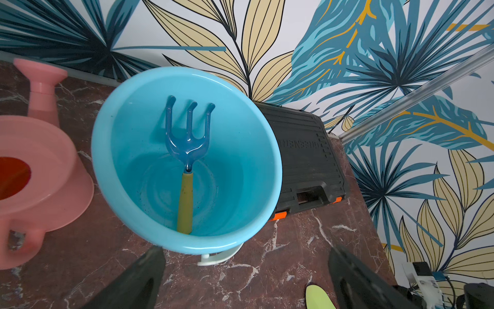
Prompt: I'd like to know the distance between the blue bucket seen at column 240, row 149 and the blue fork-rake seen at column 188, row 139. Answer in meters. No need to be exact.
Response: 0.09

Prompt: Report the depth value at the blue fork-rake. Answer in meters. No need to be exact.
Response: 0.28

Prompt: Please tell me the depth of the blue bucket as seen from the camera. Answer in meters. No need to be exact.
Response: 0.31

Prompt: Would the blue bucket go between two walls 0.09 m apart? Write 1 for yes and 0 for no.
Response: 0

